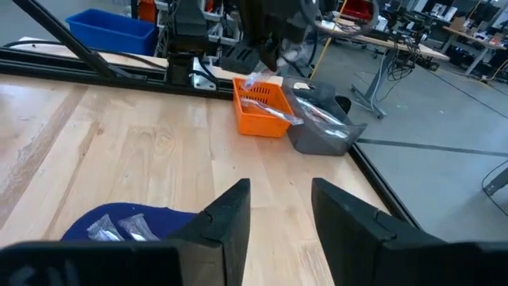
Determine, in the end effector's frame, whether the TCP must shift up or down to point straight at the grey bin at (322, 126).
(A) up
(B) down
(B)
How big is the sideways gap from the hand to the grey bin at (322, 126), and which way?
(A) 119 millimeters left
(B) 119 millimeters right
(B)
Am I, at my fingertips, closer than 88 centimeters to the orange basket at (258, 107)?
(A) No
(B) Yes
(B)
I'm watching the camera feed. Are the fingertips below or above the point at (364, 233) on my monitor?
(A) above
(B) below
(A)
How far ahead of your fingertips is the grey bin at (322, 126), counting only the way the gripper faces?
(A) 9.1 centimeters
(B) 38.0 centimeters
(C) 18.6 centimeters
(B)
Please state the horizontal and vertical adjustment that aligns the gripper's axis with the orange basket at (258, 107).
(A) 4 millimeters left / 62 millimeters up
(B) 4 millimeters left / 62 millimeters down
(B)
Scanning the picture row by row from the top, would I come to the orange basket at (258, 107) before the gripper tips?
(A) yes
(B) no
(A)
